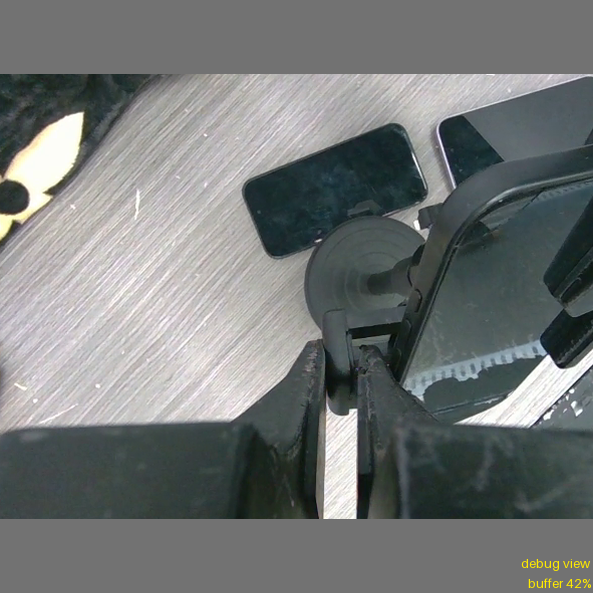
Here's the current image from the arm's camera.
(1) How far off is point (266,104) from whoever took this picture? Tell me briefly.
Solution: Estimated at 14.9 in.
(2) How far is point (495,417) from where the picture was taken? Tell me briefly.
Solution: The depth is 13.9 in.
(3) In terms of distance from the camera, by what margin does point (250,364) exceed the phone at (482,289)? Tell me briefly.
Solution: My estimate is 10.7 in.
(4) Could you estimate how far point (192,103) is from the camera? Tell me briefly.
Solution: Its depth is about 15.2 in.
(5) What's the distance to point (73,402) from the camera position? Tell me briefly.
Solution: Looks like 15.6 in.
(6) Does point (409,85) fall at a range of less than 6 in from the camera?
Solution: no
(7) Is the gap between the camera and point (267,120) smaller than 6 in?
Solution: no
